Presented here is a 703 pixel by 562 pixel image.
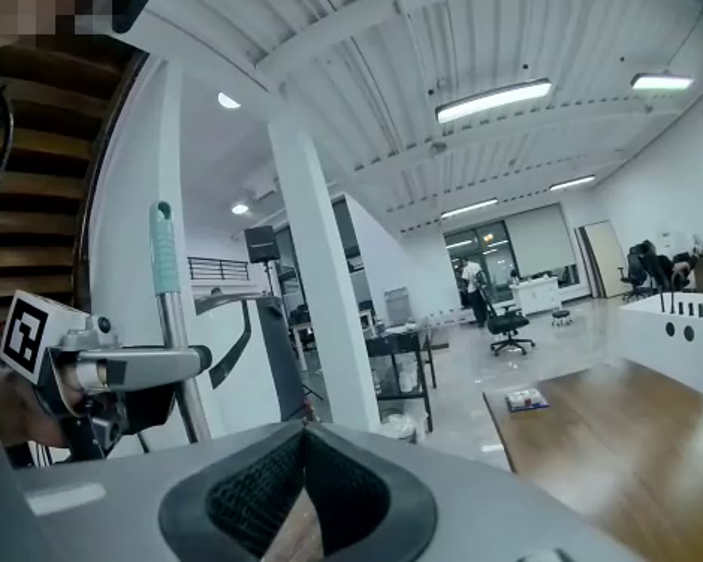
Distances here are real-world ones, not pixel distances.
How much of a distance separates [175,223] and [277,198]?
7.147 m

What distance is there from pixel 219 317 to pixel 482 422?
2.098 meters

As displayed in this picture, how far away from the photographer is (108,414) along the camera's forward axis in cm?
10.5

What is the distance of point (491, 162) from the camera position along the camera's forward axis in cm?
345.1

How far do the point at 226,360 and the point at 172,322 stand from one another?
3.182 ft

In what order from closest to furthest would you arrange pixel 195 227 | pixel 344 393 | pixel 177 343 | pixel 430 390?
pixel 177 343, pixel 344 393, pixel 430 390, pixel 195 227

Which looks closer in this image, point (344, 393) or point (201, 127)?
point (344, 393)

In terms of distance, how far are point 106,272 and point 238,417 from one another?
1.256 meters

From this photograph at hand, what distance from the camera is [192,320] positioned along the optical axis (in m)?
0.642

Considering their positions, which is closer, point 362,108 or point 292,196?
point 292,196

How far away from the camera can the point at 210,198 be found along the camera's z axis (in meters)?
5.668

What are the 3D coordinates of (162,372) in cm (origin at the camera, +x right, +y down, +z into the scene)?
(-14.2, 6.8, 12.5)

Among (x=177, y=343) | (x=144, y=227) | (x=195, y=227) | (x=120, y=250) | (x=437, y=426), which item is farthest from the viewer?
(x=195, y=227)

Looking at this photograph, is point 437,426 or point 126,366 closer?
point 126,366

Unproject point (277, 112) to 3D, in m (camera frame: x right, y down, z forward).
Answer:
(-0.499, -1.289, 1.469)

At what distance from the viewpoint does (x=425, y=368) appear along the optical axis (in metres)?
3.042

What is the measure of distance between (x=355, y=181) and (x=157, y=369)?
10.114ft

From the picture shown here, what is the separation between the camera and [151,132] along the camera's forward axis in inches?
27.73

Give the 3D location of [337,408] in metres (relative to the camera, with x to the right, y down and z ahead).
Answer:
(-0.068, 0.801, 1.284)

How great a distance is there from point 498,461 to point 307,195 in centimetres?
209.1

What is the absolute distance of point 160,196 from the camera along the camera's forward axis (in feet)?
2.086

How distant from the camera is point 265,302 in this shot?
4.302ft

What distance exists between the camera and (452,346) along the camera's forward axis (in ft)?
13.638
